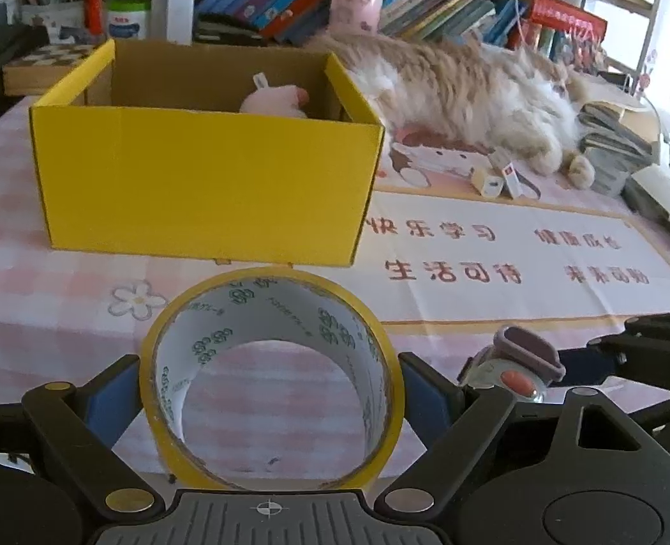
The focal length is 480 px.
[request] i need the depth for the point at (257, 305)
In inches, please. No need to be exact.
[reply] 6
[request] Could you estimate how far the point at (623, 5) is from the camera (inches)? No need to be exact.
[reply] 31
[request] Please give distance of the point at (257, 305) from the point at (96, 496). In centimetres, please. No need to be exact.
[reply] 10
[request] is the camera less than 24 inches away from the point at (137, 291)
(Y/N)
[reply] Y
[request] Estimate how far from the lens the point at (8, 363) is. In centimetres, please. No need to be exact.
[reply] 28
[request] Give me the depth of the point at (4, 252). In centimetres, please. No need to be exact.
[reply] 30
